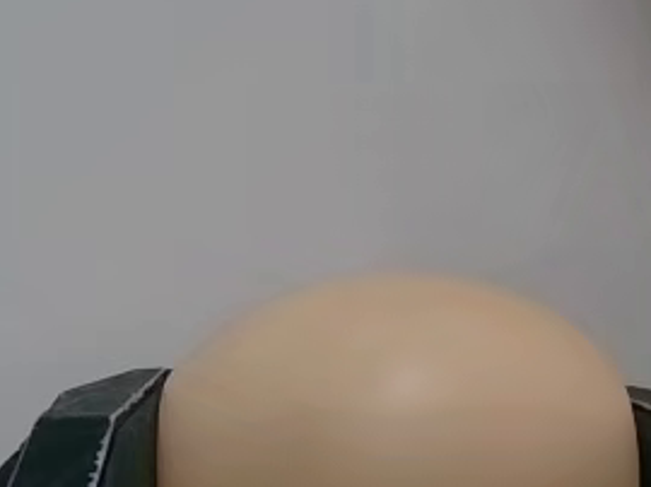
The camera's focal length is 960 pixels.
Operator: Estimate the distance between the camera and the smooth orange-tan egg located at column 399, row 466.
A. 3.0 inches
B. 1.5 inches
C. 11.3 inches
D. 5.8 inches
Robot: A
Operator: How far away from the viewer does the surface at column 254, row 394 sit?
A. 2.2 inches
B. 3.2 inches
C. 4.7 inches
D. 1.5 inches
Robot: B
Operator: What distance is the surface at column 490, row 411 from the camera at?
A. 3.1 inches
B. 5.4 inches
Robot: A
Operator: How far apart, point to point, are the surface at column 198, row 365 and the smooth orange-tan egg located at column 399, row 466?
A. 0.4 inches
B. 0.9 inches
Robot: B
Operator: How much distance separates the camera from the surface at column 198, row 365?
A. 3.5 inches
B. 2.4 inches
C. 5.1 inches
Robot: A
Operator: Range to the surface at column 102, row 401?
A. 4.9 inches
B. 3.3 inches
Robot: B
